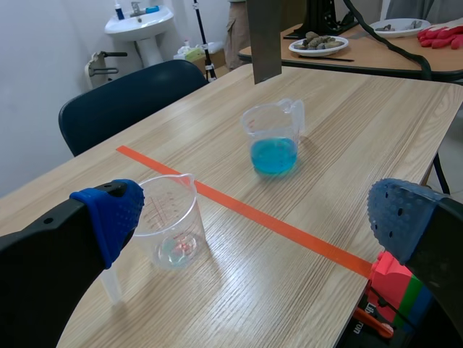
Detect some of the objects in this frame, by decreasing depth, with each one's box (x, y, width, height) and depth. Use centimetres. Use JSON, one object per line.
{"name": "cardboard box", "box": [192, 50, 34, 24], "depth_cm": 232.6}
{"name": "white sink", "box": [105, 5, 69, 36], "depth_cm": 219.8}
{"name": "black tripod", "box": [193, 0, 24, 82], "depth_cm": 213.0}
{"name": "white plate", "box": [370, 18, 60, 20], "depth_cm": 94.8}
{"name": "stone", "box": [305, 31, 14, 10], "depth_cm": 88.5}
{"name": "stone", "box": [308, 37, 15, 11], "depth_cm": 86.3}
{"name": "stone", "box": [325, 41, 18, 8], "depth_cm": 83.0}
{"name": "white plate", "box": [289, 36, 60, 21], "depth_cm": 82.5}
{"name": "red glove", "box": [417, 18, 46, 31], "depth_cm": 76.6}
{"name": "black chair", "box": [59, 60, 149, 96], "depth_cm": 68.8}
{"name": "clear plastic measuring cup", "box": [241, 99, 64, 75], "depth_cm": 40.2}
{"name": "orange tape strip", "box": [117, 146, 255, 132], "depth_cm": 31.8}
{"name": "clear plastic measuring cup", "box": [134, 174, 72, 95], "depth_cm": 28.5}

